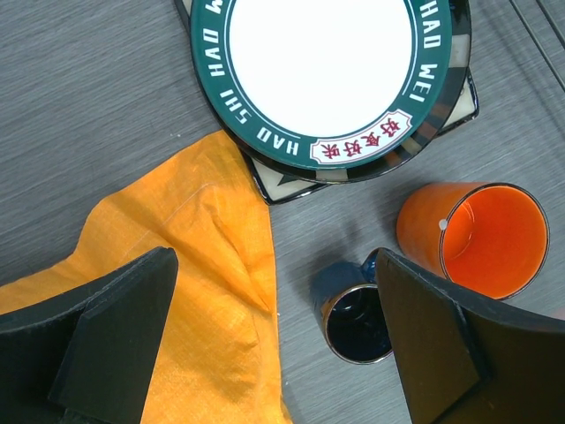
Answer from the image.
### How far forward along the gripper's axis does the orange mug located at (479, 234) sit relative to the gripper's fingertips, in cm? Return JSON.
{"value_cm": 10.8}

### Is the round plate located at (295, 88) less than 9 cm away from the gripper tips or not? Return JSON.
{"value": false}

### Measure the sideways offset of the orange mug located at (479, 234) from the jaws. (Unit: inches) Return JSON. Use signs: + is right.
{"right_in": 7.4}

